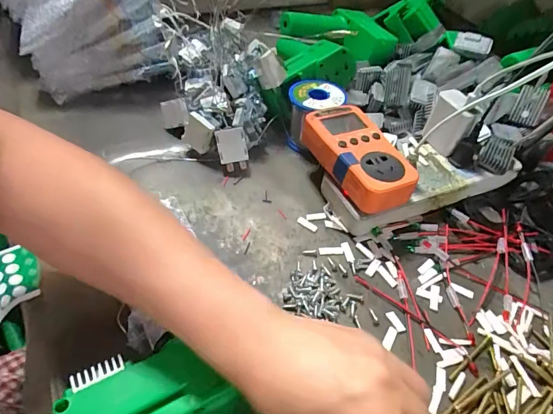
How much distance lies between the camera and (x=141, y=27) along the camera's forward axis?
47.5 cm

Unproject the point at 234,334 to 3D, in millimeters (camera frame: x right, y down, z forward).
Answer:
(-22, 68, 210)

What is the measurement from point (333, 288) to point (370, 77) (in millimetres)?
322

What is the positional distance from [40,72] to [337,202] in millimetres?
381

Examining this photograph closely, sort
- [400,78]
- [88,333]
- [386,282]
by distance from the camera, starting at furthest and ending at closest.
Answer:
1. [400,78]
2. [386,282]
3. [88,333]

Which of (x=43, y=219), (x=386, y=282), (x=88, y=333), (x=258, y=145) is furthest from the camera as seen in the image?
(x=258, y=145)

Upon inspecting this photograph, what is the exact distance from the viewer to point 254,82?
466 mm

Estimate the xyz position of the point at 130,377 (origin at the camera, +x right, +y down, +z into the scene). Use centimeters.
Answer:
(-9.0, 10.5, 24.3)

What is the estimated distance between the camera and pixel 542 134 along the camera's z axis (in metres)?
0.435

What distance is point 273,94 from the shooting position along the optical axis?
0.470 m

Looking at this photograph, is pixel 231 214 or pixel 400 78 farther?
pixel 400 78

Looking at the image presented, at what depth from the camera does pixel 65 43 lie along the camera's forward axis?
1.537 ft

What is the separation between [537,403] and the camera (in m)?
0.285

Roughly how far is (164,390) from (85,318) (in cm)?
10.2

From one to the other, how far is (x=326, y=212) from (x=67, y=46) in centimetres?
35.5

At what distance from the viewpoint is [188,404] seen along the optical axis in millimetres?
232

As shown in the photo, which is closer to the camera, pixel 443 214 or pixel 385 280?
pixel 385 280

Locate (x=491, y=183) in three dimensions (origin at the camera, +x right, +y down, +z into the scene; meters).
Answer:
(0.244, -0.027, 0.433)

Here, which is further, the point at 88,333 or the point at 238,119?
the point at 238,119

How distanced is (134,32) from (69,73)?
98 mm

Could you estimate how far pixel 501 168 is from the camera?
0.417 meters

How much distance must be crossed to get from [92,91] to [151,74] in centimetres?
7.6

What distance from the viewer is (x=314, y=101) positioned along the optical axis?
0.431m
